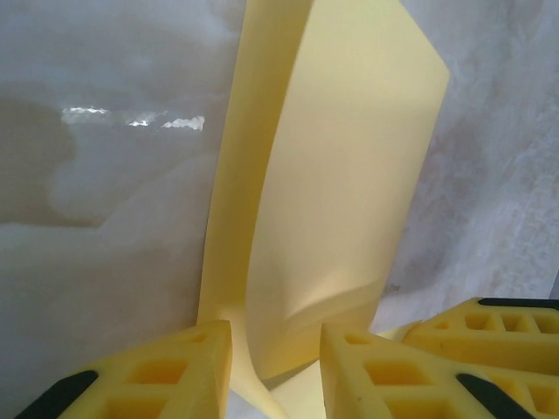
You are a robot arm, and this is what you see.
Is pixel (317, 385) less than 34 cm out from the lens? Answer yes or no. Yes
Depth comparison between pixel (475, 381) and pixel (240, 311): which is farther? I think pixel (240, 311).
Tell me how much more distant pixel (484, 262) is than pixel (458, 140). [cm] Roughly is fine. 8 cm more distance.
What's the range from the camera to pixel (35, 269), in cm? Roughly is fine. Around 7 cm.
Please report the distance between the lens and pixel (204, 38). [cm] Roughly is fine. Approximately 8 cm.
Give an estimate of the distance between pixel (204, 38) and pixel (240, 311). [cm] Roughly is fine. Estimated: 8 cm.
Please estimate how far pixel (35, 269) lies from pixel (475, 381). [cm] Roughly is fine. Approximately 9 cm.
